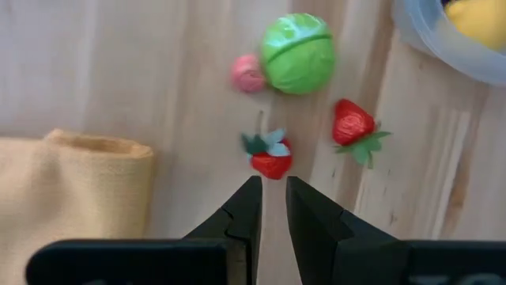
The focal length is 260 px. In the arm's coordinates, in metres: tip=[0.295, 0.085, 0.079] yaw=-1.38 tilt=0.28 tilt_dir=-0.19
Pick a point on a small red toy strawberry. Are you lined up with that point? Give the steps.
Small red toy strawberry: at (357, 134)
Going straight down, the gripper lands at: (258, 162)
Error right in the image ≈ 0.068 m
Error up in the image ≈ 0.020 m
Image right, in the arm's axes = (cos(yaw), sin(yaw)) = (cos(-1.38), sin(-1.38)) = (0.190, -0.982)
Image up, in the arm's axes = (-sin(yaw), cos(yaw)) = (0.982, 0.190)
Move = error right × image right + error up × image up = 0.068 × (0.190, -0.982) + 0.020 × (0.982, 0.190) = (0.033, -0.063) m
New position = tip + move = (0.295, 0.085) + (0.033, -0.063) = (0.328, 0.022) m
Distance to move = √(0.033² + (-0.063)²) = 0.071 m
Lined up (within 0.02 m)? 0.071 ≥ 0.02, so no
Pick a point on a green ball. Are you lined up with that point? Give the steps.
Green ball: at (297, 46)
Going straight down, the gripper lands at: (258, 162)
Error right in the image ≈ 0.020 m
Error up in the image ≈ 0.073 m
Image right, in the arm's axes = (cos(yaw), sin(yaw)) = (cos(-1.38), sin(-1.38)) = (0.190, -0.982)
Image up, in the arm's axes = (-sin(yaw), cos(yaw)) = (0.982, 0.190)
Move = error right × image right + error up × image up = 0.020 × (0.190, -0.982) + 0.073 × (0.982, 0.190) = (0.075, -0.006) m
New position = tip + move = (0.295, 0.085) + (0.075, -0.006) = (0.370, 0.079) m
Distance to move = √(0.075² + (-0.006)²) = 0.075 m
Lined up (within 0.02 m)? 0.075 ≥ 0.02, so no
